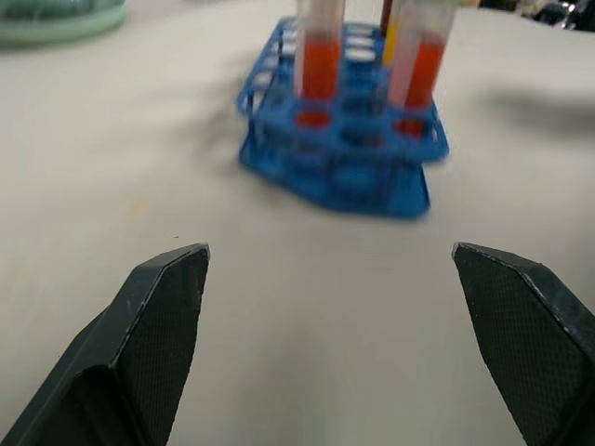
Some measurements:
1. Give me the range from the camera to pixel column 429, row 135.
Pixel column 429, row 135 sits about 22.6 cm away.
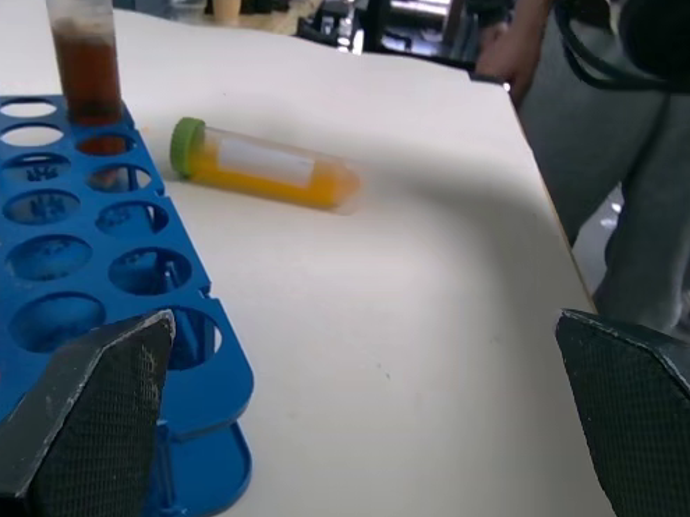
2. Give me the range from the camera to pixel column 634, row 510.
Pixel column 634, row 510 sits about 7.8 cm away.
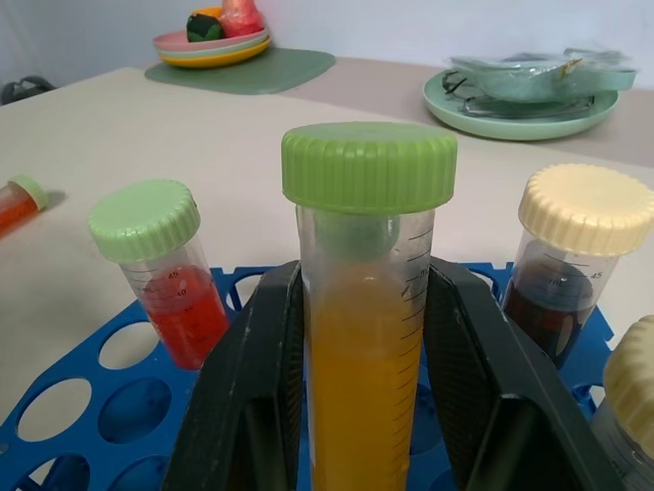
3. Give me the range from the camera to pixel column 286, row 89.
Pixel column 286, row 89 sits about 57.9 cm away.
